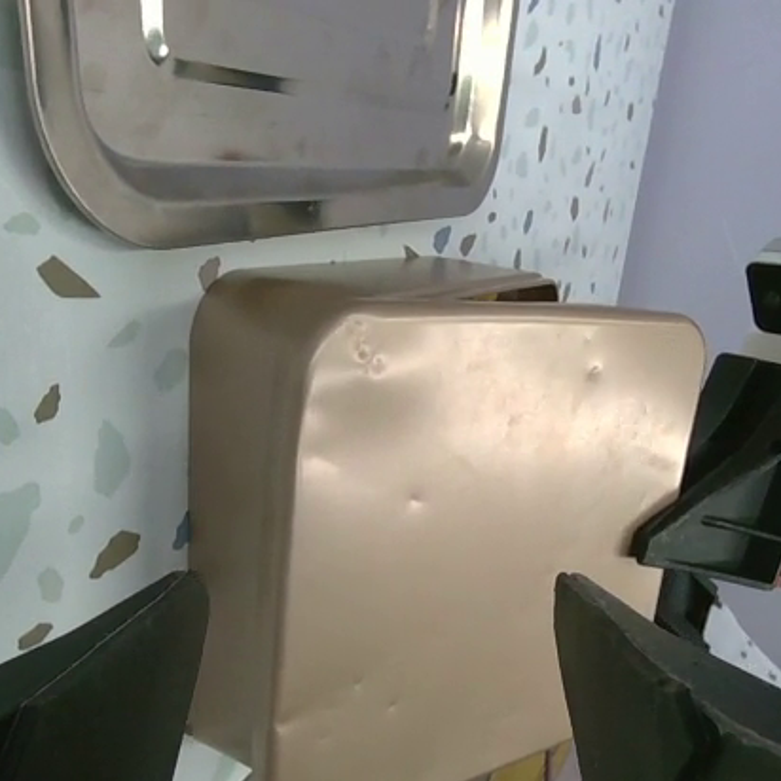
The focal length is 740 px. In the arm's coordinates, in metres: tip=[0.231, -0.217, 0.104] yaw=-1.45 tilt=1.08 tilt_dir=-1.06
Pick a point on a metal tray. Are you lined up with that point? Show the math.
Metal tray: pixel (201, 122)
Spot straight below the gripper: (50, 462)
Error right in the picture ≈ 0.067 m
Error up in the picture ≈ 0.077 m
Picture right, in the arm's axes = (cos(yaw), sin(yaw)) = (cos(-1.45), sin(-1.45)) = (0.121, -0.993)
Picture up, in the arm's axes = (-sin(yaw), cos(yaw)) = (0.993, 0.121)
Move = error right × picture right + error up × picture up = 0.067 × (0.121, -0.993) + 0.077 × (0.993, 0.121) = (0.085, -0.057) m
Goal = tip + move = (0.231, -0.217) + (0.085, -0.057) = (0.316, -0.274) m
Distance to move = √(0.085² + (-0.057)²) = 0.102 m
Lined up (within 0.02 m)? 0.102 ≥ 0.02, so no
